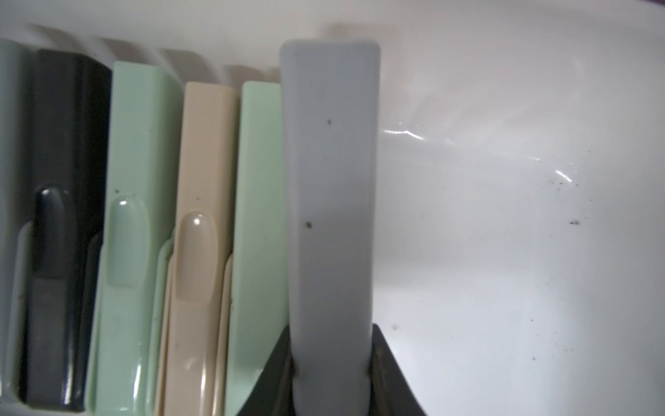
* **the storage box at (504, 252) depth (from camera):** 132 millimetres
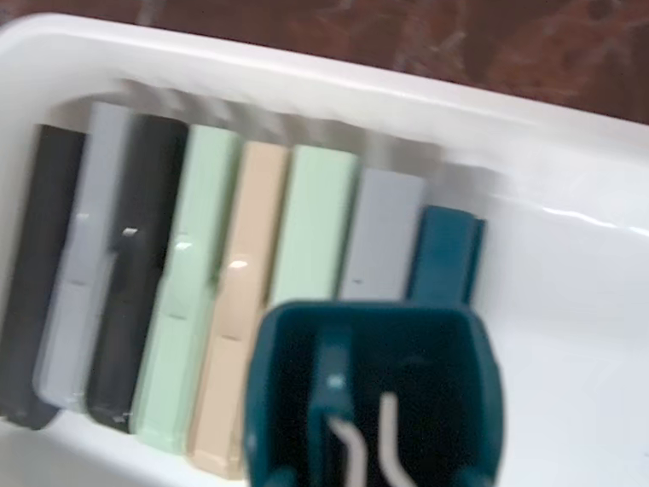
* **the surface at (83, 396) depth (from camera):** 286 millimetres
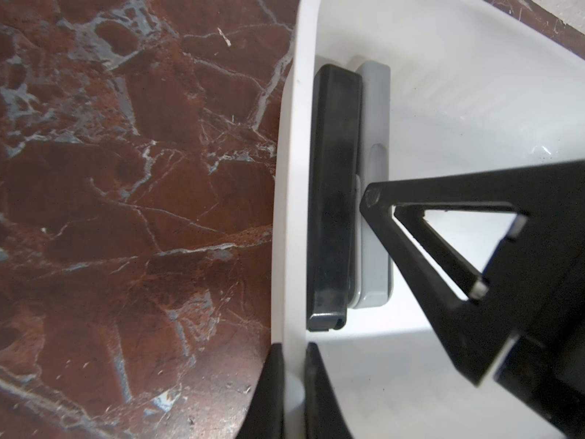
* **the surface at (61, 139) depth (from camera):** 123 millimetres
